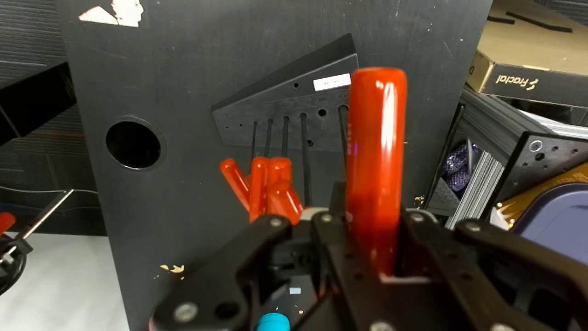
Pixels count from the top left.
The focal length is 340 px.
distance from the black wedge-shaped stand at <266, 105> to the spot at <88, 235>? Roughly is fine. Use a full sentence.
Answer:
The distance from the black wedge-shaped stand at <266, 105> to the spot at <88, 235> is 1.40 metres.
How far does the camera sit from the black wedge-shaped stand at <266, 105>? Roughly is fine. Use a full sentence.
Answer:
The camera is separated from the black wedge-shaped stand at <266, 105> by 0.41 metres.
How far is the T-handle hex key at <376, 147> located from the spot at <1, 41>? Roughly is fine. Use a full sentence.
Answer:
The straight-line distance between the T-handle hex key at <376, 147> and the spot at <1, 41> is 1.44 metres.
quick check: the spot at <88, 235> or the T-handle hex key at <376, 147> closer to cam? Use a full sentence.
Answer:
Between the T-handle hex key at <376, 147> and the spot at <88, 235>, the nearer to the camera turns out to be the T-handle hex key at <376, 147>.
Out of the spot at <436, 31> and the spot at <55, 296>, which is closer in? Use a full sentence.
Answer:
Comparing how far the spot at <436, 31> and the spot at <55, 296> are from the camera, the nearer is the spot at <436, 31>.
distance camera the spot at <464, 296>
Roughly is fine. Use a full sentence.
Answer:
Looking through the camera, the spot at <464, 296> is about 0.08 metres away.
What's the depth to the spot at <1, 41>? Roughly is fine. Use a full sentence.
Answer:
From the lens, the spot at <1, 41> is about 1.10 metres away.
